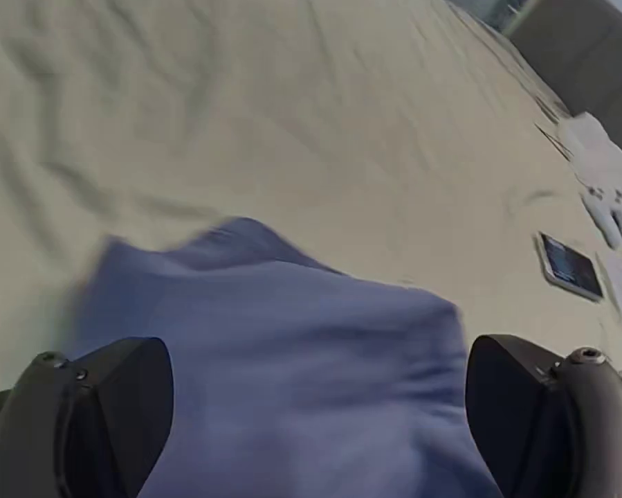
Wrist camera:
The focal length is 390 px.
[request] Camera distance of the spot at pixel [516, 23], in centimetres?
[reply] 109.0 cm
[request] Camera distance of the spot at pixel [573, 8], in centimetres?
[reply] 88.0 cm
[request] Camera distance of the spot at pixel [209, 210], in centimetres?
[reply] 25.0 cm
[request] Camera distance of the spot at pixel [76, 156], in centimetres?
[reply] 21.6 cm
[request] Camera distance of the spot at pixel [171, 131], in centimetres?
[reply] 26.4 cm
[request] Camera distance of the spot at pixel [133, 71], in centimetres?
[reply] 26.9 cm
